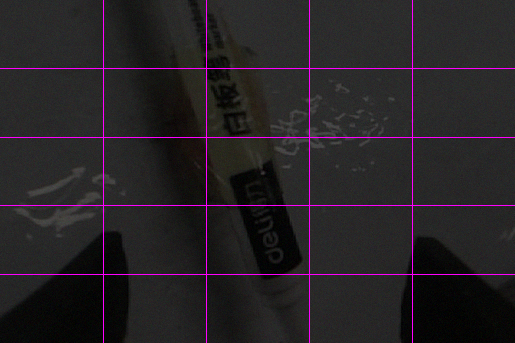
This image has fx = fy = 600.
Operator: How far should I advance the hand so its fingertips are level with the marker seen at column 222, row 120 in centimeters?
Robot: 3.7 centimetres
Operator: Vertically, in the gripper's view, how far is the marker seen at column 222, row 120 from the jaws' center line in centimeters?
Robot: up 1.8 centimetres
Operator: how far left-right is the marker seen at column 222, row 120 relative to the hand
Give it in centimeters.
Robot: left 1.1 centimetres
